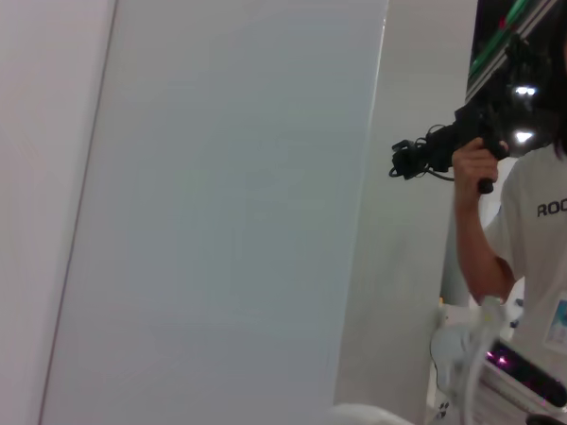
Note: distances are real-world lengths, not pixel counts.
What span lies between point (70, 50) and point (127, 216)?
226mm

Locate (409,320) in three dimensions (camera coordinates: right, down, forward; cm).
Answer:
(39.1, 33.7, 179.0)

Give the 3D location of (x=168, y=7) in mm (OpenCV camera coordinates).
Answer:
(-163, -292, 826)

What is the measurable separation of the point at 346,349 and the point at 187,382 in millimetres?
1089

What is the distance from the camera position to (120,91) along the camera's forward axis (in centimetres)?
81.3

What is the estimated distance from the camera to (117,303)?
0.78 m

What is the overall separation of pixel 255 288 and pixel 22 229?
0.972 feet

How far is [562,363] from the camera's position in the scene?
87.3 centimetres

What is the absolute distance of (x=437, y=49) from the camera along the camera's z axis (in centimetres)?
189.9

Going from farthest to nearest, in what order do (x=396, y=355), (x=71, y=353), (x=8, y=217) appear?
(x=396, y=355)
(x=71, y=353)
(x=8, y=217)

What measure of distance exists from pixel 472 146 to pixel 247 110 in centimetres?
40.3

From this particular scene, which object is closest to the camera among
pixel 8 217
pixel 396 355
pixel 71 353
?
pixel 8 217

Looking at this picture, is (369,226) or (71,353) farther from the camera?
(369,226)

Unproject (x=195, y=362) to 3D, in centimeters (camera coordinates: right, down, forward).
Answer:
(-11.8, 20.0, 76.7)

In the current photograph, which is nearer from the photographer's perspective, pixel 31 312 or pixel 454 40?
pixel 31 312

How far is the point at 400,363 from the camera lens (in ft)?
5.82

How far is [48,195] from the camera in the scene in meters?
0.73

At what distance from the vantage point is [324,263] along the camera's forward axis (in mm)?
776

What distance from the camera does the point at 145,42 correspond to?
82.1 centimetres

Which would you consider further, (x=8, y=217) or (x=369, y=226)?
(x=369, y=226)

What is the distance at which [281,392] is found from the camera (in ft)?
2.49

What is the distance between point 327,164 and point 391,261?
3.560ft

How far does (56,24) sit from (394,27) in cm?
141.8
